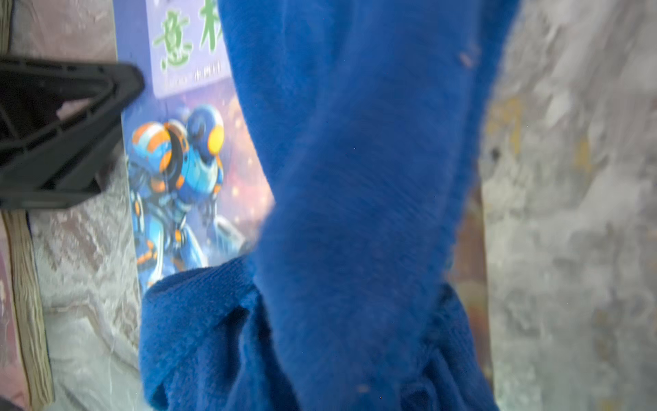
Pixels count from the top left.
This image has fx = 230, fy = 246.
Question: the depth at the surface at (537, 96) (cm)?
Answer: It's about 8.3 centimeters away.

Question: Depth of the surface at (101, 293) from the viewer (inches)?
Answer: I'd say 7.0 inches.

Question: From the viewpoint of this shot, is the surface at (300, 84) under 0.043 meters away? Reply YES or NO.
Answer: NO

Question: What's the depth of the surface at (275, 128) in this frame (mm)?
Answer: Approximately 97 millimeters.

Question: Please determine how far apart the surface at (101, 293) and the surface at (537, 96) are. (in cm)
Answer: It's about 28.6 centimeters.

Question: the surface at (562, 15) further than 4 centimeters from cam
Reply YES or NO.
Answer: YES

